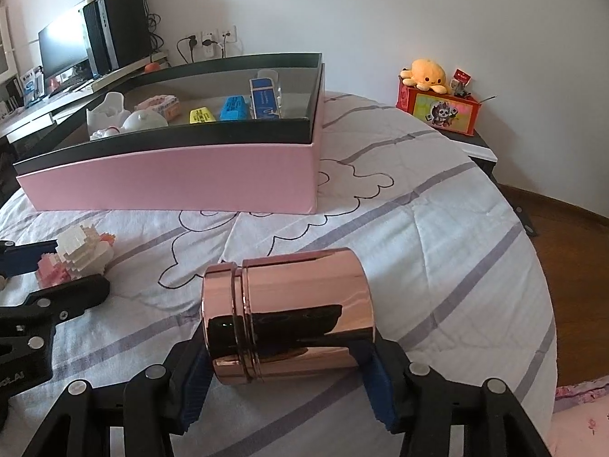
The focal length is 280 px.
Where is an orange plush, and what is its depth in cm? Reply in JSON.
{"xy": [425, 73], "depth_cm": 79.4}
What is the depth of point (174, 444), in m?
0.08
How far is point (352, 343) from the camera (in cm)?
8.3
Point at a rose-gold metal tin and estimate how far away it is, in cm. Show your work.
Pixel: (281, 316)
Opposite edges: (204, 326), (371, 305)
Apparent span = sqrt((371 - 204)**2 + (326 - 305)**2) = 168 px
Real span ~ 5.3 cm
Distance = focal length * real span / apparent span = 280 * 5.3 / 168 = 8.8 cm
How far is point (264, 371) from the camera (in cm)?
8.6
